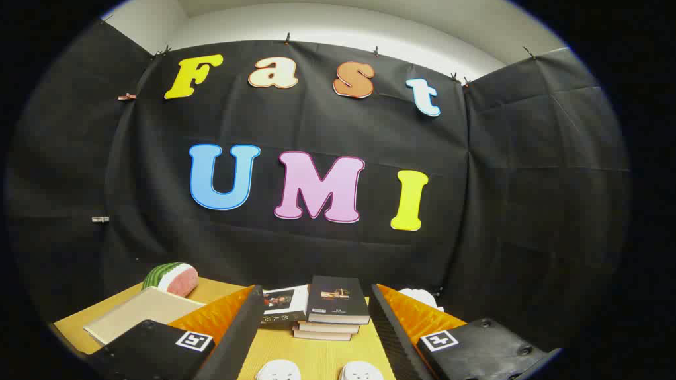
the point at x=190, y=213 z distance from camera: 805 mm
the wooden table at x=322, y=362 camera range: 354 mm
est. distance the point at x=226, y=180 to the wooden table at x=322, y=362: 851 mm
Distance (the point at x=166, y=110, the point at x=326, y=112): 839 mm
the point at x=449, y=139 vs the point at x=226, y=180 nearer: the point at x=226, y=180
the point at x=166, y=110 distance from lens: 786 mm
deeper of the point at x=308, y=360 and the point at x=348, y=66: the point at x=348, y=66
